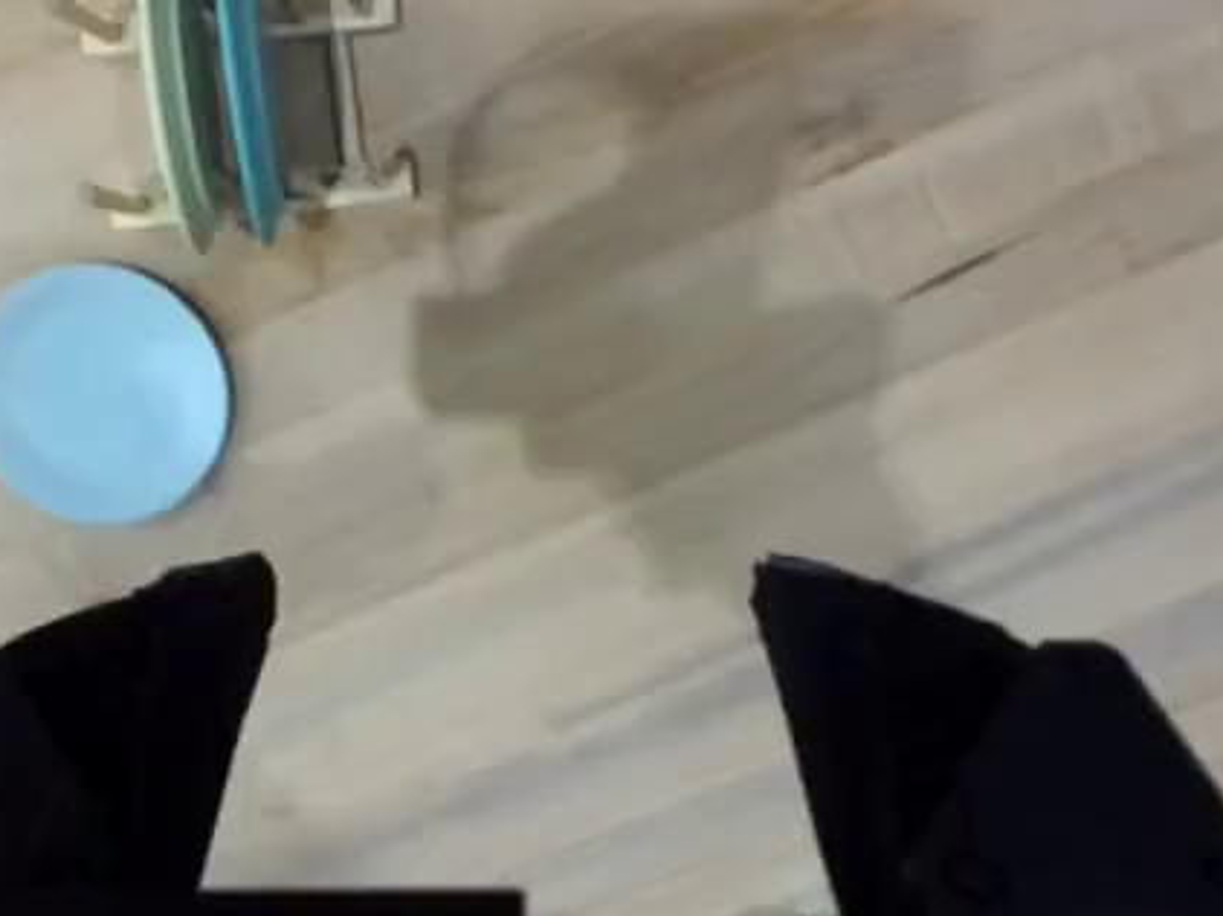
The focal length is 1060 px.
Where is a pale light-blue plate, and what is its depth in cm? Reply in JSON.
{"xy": [97, 375], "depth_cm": 46.3}
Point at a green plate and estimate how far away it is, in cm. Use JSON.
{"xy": [186, 44], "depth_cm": 35.1}
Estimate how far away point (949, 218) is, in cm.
44.4
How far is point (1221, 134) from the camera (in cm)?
43.4
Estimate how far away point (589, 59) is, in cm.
43.4
